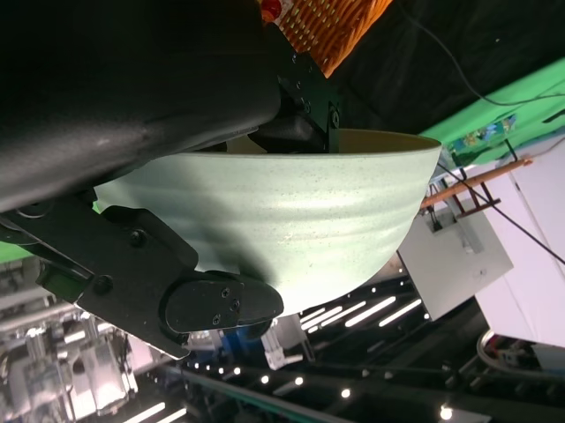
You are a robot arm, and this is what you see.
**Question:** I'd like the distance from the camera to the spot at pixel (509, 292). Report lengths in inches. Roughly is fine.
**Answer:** 81 inches

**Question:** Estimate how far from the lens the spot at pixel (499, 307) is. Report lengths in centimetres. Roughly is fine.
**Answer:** 215 centimetres

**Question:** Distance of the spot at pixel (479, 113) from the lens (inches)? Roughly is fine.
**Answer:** 27 inches

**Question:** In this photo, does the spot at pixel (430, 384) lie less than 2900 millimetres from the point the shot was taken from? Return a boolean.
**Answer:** false

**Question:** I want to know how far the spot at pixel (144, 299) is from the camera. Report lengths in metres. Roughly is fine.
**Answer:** 0.07 metres

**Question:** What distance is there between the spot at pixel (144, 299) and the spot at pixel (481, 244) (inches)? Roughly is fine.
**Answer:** 63 inches

